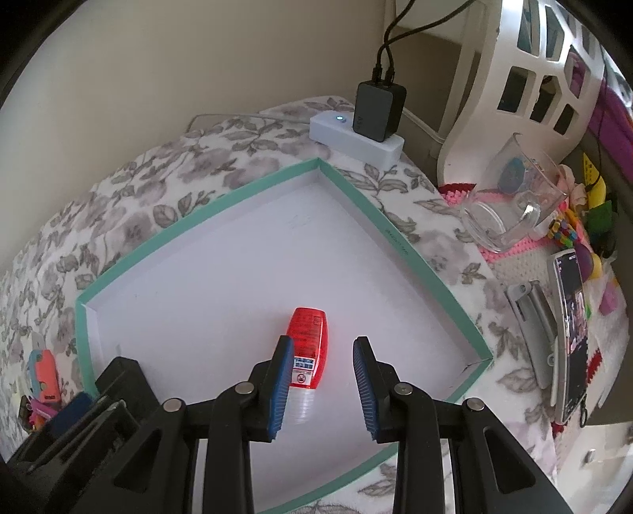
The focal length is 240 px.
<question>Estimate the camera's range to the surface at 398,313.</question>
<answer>17.8 centimetres.</answer>
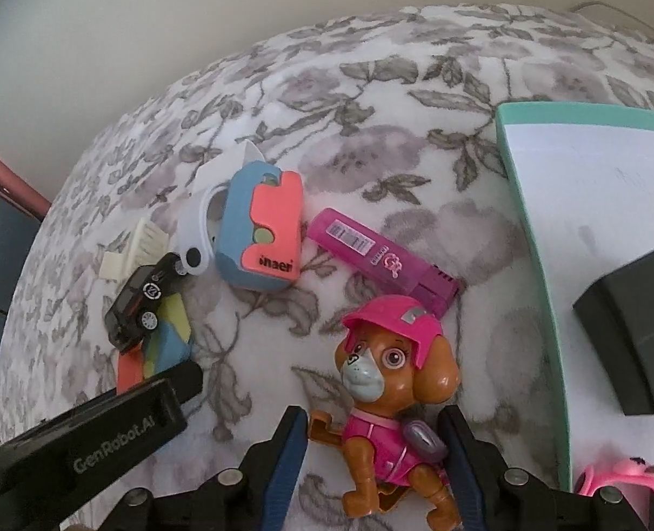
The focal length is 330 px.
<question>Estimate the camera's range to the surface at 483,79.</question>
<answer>19.0 centimetres.</answer>
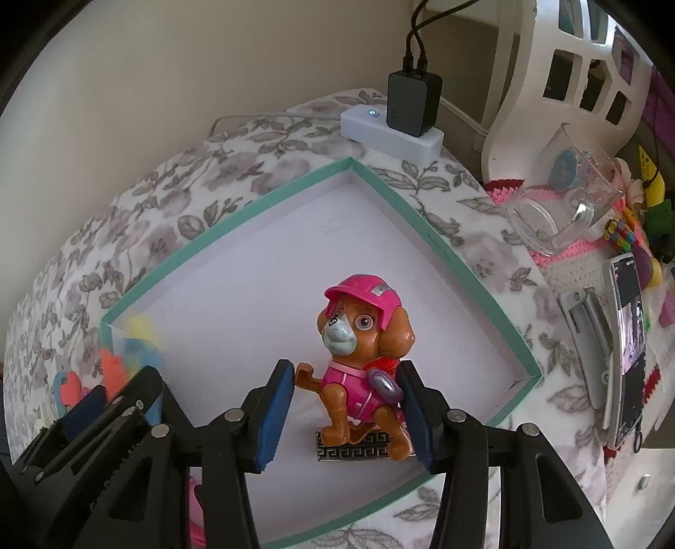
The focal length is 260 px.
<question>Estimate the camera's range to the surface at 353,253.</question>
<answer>20.1 centimetres.</answer>
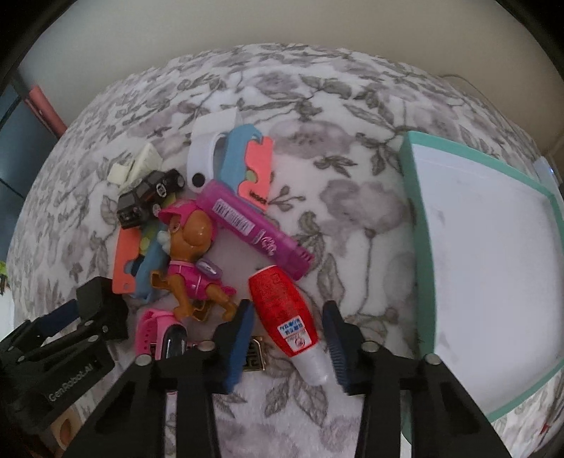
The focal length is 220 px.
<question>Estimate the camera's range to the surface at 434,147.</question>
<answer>14.2 centimetres.</answer>
